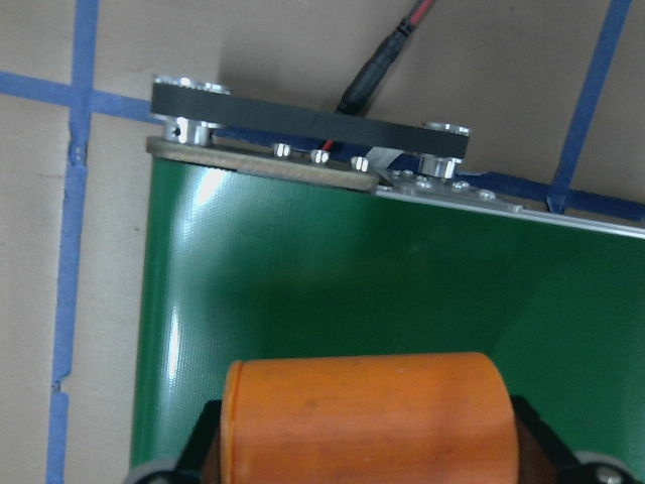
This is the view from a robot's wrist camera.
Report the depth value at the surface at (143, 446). It's roughly 190 millimetres from the lens.
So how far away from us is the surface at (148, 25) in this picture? The depth is 212 millimetres.
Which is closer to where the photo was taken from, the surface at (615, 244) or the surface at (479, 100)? It's the surface at (615, 244).
